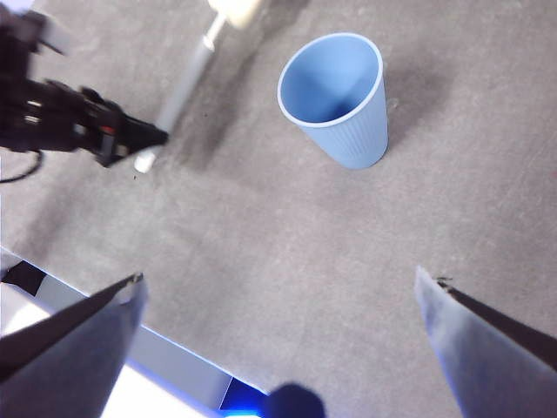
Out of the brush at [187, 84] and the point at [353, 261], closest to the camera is the point at [353, 261].
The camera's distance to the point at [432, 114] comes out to 37.3 cm.
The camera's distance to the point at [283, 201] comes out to 40.7 cm.
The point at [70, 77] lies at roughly 63.7 cm from the camera.
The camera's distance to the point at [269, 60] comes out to 47.7 cm.
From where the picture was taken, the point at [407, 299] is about 32.8 cm away.
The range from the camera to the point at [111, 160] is 39.6 cm.
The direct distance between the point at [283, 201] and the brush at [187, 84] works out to 23.1 cm.
